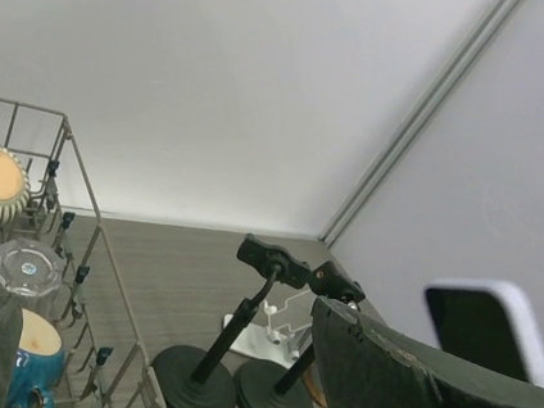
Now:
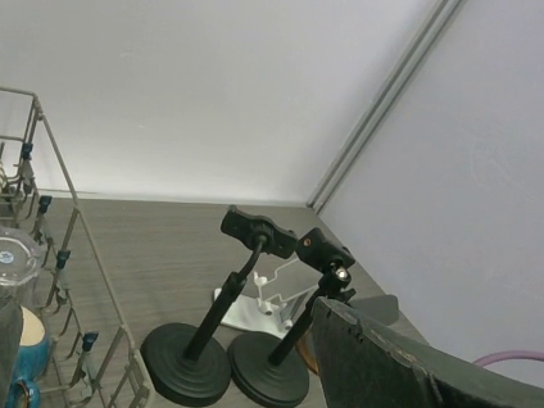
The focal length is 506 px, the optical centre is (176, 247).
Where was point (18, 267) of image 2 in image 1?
[39, 279]
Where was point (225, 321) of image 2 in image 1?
[233, 347]
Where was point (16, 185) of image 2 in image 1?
[39, 200]
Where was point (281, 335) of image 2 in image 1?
[288, 365]
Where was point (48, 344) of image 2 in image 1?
[63, 356]
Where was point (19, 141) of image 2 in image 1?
[46, 158]
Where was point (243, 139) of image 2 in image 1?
[261, 170]
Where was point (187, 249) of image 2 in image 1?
[201, 274]
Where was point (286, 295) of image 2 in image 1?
[295, 326]
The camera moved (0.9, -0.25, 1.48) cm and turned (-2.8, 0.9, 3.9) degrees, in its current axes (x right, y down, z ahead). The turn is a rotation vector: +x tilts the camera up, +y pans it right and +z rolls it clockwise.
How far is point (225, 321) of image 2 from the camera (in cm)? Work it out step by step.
In image 1: (233, 347)
Lens distortion: small
Corrected for the turn = (233, 347) rotated by (2.8, -0.9, -3.9) degrees = (230, 318)
Parallax in x = 230 - 225 = 5 px, too small to triangulate
Depth ≈ 67.1 cm
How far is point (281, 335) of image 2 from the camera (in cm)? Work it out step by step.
In image 1: (288, 365)
Lens distortion: small
Corrected for the turn = (288, 365) rotated by (2.8, -0.9, -3.9) degrees = (285, 331)
Parallax in x = 285 - 281 = 4 px, too small to triangulate
Depth ≈ 69.2 cm
